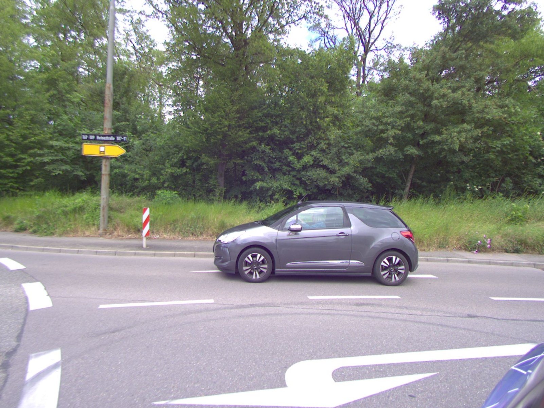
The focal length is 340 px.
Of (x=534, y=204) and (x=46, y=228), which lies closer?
(x=46, y=228)

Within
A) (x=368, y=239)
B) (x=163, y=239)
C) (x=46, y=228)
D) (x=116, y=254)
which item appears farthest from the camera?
(x=46, y=228)

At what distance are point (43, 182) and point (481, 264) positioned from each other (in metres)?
18.8

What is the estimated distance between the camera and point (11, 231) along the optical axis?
35.2ft

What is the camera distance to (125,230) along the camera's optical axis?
10649 mm

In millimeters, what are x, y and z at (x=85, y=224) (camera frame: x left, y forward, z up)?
(6070, 10635, -639)

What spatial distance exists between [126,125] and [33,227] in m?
8.27

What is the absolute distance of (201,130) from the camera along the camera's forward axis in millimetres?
13610

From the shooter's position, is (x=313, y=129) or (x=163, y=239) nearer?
(x=163, y=239)

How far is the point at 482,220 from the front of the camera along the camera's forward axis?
1121 centimetres

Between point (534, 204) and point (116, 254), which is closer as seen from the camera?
point (116, 254)

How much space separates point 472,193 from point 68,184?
1816cm

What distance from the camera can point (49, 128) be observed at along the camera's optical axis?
14528 mm

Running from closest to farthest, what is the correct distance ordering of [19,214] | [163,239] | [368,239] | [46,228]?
[368,239]
[163,239]
[46,228]
[19,214]

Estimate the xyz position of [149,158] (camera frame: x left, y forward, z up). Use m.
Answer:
(5.75, 15.42, 2.02)

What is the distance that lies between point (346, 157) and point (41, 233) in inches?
436

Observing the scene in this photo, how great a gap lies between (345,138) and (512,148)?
22.6ft

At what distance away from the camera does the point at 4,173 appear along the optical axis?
13287 mm

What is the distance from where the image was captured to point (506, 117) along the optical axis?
11406 millimetres

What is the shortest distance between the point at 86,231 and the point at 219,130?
595 cm

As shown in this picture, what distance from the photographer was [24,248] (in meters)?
8.50

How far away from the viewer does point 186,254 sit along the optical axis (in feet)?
27.5

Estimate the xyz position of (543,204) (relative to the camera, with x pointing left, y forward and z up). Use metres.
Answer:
(-8.78, 11.55, -0.02)
